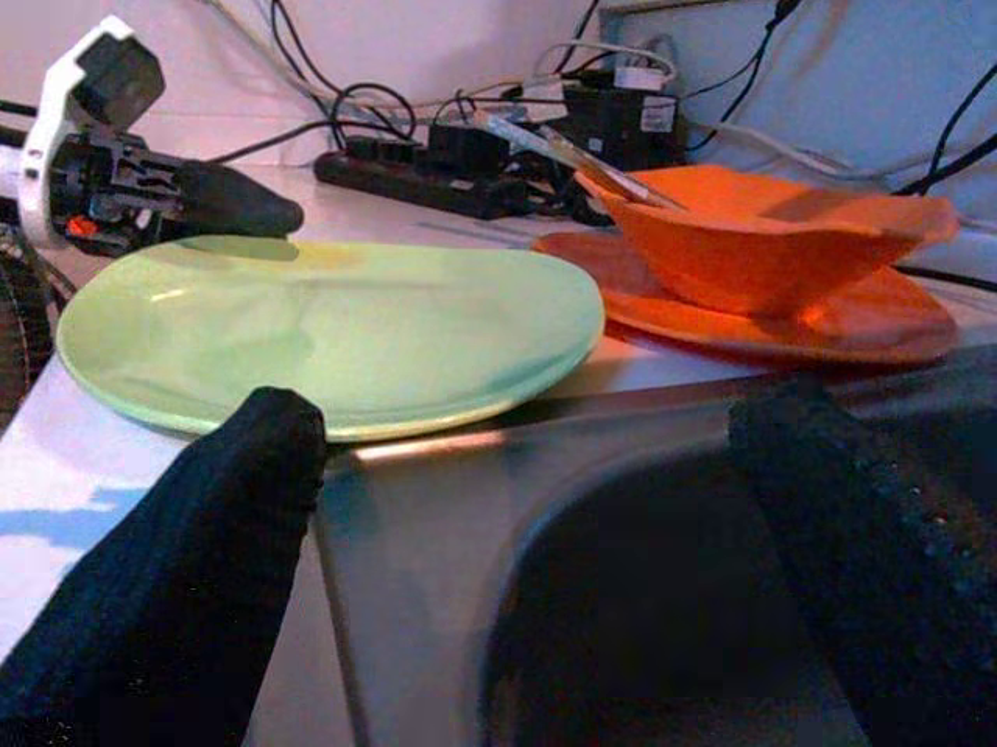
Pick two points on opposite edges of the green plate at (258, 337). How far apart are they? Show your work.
Actual size ≈ 19.9 cm
Endpoints: (58, 328), (587, 353)
Size in pixels = √((587 - 58)² + (353 - 328)²) = 530 px
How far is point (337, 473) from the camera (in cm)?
18.7
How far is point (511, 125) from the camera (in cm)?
37.0
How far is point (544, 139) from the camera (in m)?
0.378
